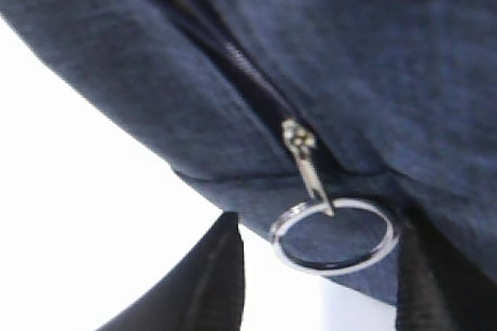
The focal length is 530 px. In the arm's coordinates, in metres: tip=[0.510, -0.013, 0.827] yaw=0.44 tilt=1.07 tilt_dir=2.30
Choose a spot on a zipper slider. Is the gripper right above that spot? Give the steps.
Zipper slider: at (300, 141)
Where the gripper would land: (355, 274)
Offset right in the picture ≈ 0.010 m (as if seen from straight overhead; perspective puts the point's pixel left of the landing spot)
Offset up in the picture ≈ 0.011 m
Picture right, in the arm's axes = (cos(yaw), sin(yaw)) = (cos(0.44), sin(0.44)) = (0.905, 0.426)
Picture up, in the arm's axes = (-sin(yaw), cos(yaw)) = (-0.426, 0.905)
Move = offset right × picture right + offset up × picture up = 0.010 × (0.905, 0.426) + 0.011 × (-0.426, 0.905) = (0.004, 0.014) m
Target = tip + move = (0.510, -0.013) + (0.004, 0.014) = (0.514, 0.001) m
Distance to move = √(0.004² + 0.014²) = 0.015 m
Lined up (within 0.02 m)? 0.015 < 0.02, so yes
